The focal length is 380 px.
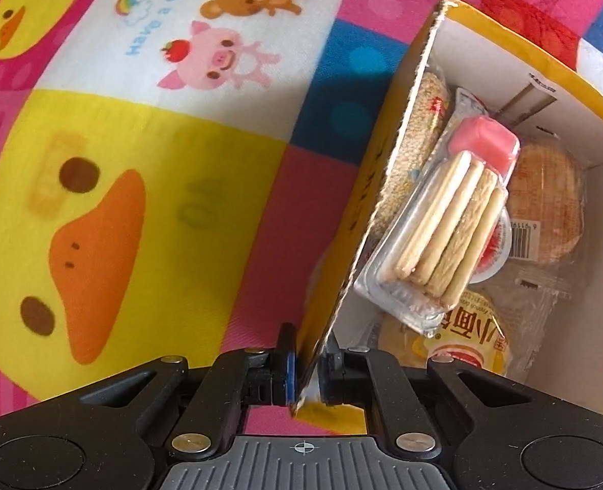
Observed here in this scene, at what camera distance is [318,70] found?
21.0 centimetres

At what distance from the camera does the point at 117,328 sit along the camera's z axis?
7.28 inches

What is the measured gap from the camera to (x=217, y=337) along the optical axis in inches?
7.46

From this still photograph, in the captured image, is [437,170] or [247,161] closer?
[437,170]

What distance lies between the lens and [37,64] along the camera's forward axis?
0.218m

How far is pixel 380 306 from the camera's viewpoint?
166 millimetres

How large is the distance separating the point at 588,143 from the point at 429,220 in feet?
0.408

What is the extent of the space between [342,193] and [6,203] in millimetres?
218

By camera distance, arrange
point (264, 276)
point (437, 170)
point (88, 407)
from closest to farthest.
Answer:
1. point (88, 407)
2. point (437, 170)
3. point (264, 276)

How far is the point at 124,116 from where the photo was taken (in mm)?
200

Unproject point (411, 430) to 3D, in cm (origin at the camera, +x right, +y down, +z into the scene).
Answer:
(2.0, 3.4, 6.2)

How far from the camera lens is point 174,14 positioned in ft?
0.695

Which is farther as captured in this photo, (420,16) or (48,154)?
(420,16)

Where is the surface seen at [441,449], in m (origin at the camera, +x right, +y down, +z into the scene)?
(0.025, 0.037, 0.058)

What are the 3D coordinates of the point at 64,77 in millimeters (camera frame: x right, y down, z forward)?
(-164, -116, 207)

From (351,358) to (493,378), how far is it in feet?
0.128

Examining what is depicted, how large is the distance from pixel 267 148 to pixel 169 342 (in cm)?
11.7

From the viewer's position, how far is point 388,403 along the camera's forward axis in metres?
0.072

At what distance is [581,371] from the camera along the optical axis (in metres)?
0.157

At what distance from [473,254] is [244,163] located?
125 millimetres

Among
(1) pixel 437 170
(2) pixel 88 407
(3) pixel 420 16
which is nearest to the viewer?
(2) pixel 88 407

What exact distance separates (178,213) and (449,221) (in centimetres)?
13.6
